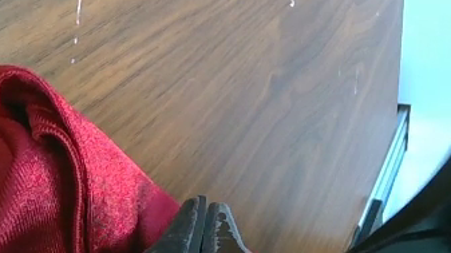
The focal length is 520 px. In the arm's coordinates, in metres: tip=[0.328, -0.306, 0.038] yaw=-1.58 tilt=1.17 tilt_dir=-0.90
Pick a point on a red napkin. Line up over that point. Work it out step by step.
Red napkin: pixel (19, 209)
Spot straight below the gripper: (116, 192)
Gap right in the picture ≈ -0.055 m
Gap up in the picture ≈ 0.018 m (as if seen from straight overhead; perspective puts the point's pixel below the landing spot)
Picture right, in the arm's axes = (cos(yaw), sin(yaw)) = (cos(-1.58), sin(-1.58)) = (-0.009, -1.000)
Picture up, in the arm's axes = (-sin(yaw), cos(yaw)) = (1.000, -0.009)
Move = gap right · picture right + gap up · picture up = -0.055 · (-0.009, -1.000) + 0.018 · (1.000, -0.009) = (0.018, 0.055) m
Goal = tip + move = (0.328, -0.306) + (0.018, 0.055) = (0.346, -0.251) m
Length of the move = √(0.018² + 0.055²) = 0.058 m
Lined up before moving (within 0.02 m)? 0.058 ≥ 0.02, so no
